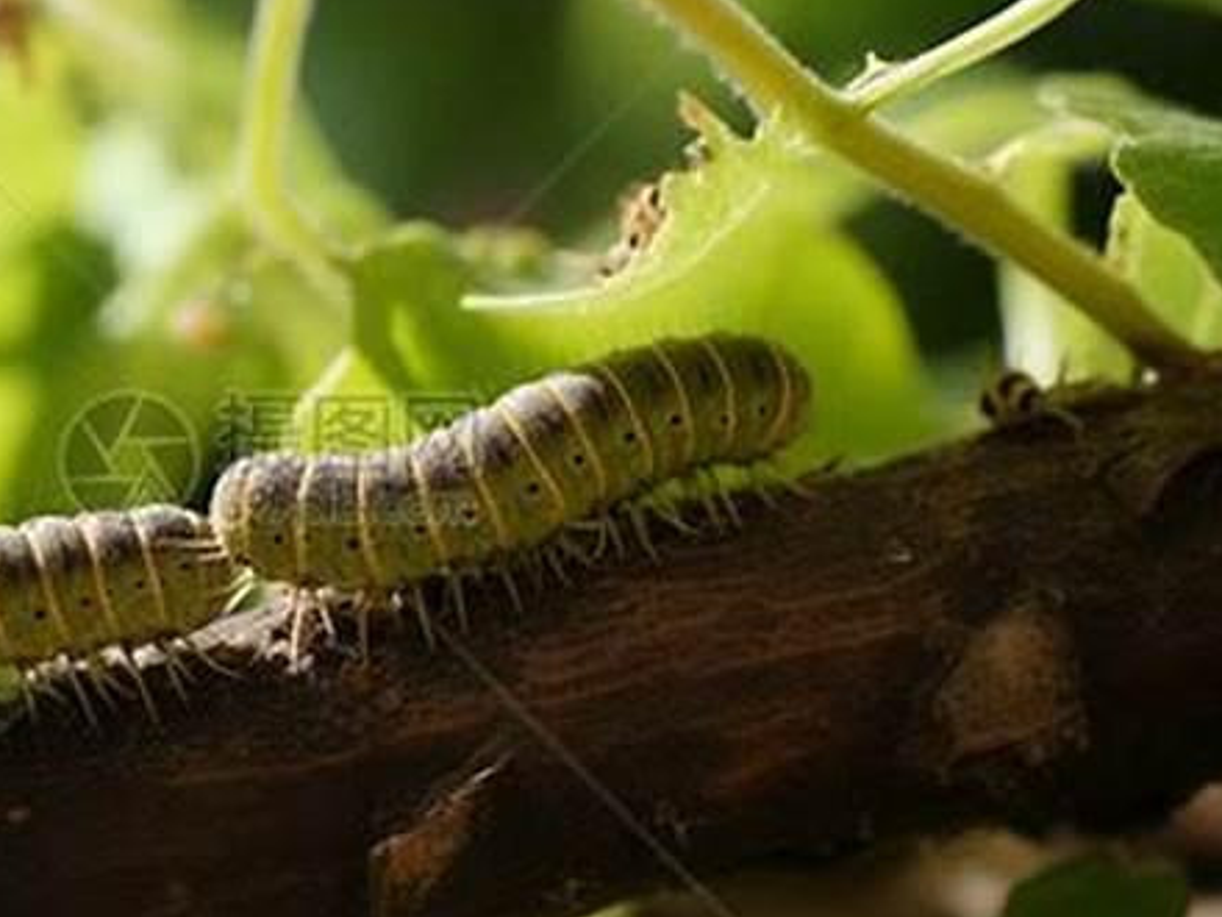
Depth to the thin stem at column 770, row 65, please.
Looks like 10.3 in.

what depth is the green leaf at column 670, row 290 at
Roughly 11.1 in.

